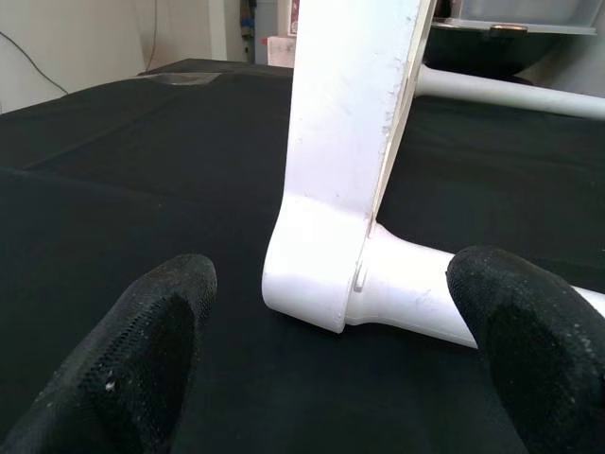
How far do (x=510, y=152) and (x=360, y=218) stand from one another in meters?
0.417

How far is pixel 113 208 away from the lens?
32.8 centimetres

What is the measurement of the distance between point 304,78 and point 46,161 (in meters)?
0.371

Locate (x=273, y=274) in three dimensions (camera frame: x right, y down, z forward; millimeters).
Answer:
(-14, 27, 192)

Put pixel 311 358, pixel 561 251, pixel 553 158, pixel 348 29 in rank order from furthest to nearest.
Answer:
pixel 553 158, pixel 561 251, pixel 311 358, pixel 348 29

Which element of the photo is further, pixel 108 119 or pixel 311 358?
pixel 108 119

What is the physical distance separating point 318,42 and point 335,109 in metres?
0.026

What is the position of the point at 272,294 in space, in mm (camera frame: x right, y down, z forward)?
(-15, 38, 198)

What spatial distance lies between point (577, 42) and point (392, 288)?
103.8cm

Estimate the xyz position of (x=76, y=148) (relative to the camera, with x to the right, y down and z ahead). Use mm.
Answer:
(-260, -83, 445)

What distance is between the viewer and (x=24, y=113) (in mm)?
520

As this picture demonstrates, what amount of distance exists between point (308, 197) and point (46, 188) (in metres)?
0.295

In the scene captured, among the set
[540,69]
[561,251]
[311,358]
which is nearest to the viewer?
[311,358]

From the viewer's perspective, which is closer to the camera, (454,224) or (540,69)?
(454,224)

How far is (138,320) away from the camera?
0.068 metres

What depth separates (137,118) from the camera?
1.789 ft

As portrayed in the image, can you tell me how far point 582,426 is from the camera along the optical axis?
61 millimetres

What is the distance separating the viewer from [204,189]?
363 mm

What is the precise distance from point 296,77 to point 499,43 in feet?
3.171

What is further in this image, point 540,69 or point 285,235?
point 540,69

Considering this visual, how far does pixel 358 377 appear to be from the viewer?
7.45 inches

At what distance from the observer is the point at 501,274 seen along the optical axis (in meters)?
0.081

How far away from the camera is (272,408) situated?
17.6 cm
